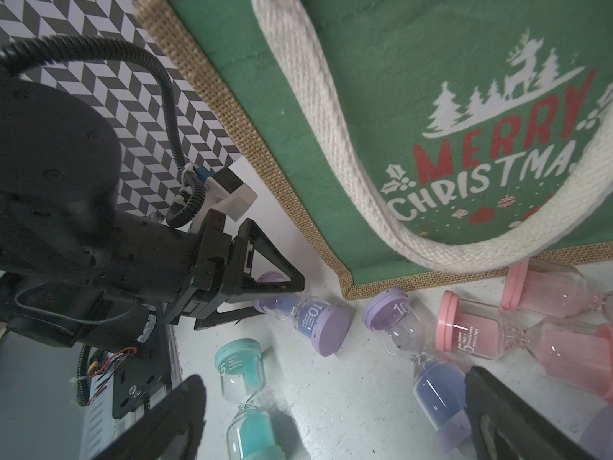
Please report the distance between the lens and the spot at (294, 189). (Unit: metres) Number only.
0.170
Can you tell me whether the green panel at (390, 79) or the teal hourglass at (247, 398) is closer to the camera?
green panel
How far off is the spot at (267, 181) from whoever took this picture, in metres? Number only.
0.163
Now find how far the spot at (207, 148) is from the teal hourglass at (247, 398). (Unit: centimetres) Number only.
50.6
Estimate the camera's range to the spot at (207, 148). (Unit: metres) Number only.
0.592
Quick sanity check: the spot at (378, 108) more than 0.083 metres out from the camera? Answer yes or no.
yes
